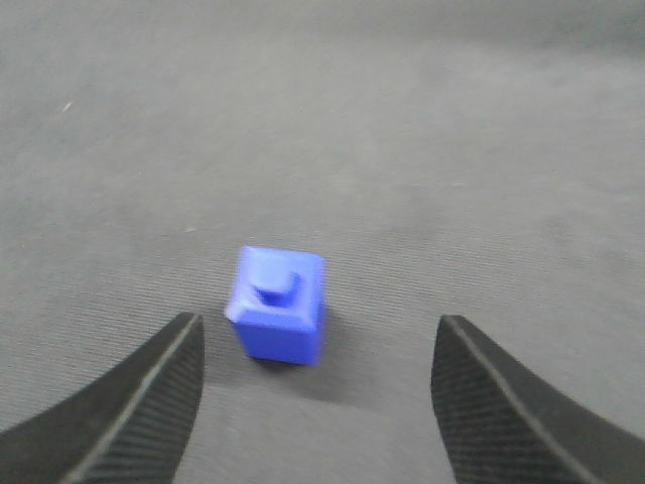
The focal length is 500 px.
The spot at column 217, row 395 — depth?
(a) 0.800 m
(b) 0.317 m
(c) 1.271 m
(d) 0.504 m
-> (b)
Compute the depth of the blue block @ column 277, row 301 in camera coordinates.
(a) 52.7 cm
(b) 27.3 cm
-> (b)
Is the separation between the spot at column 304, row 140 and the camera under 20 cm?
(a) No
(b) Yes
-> (a)
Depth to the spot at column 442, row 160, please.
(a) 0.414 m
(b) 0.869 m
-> (a)
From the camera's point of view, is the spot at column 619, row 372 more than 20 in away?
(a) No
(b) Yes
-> (a)
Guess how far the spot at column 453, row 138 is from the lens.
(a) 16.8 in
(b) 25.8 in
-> (a)
